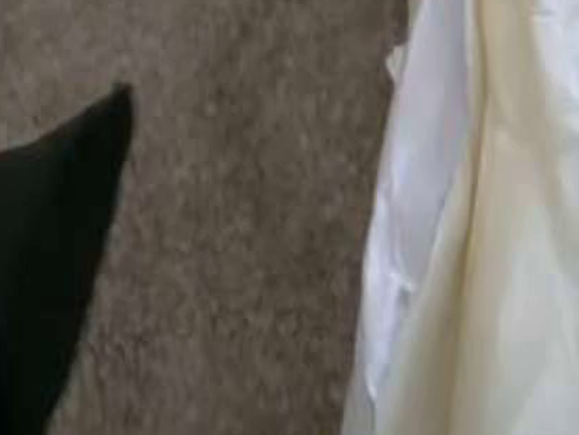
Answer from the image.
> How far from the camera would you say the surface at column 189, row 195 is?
5.4 in.
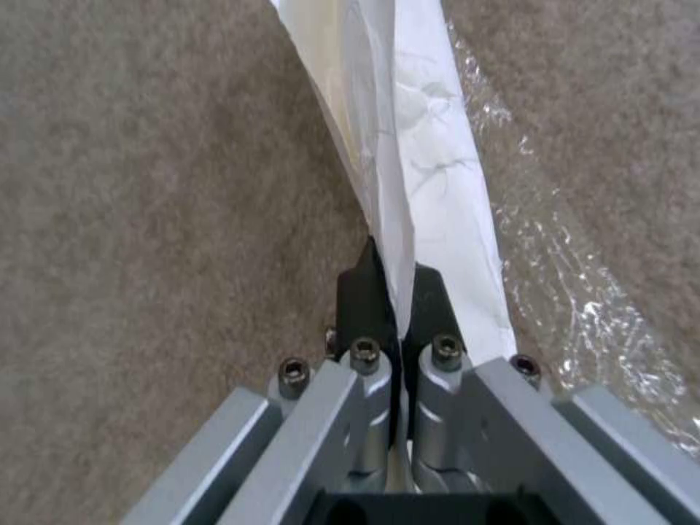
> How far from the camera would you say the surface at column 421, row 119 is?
5.9 in.
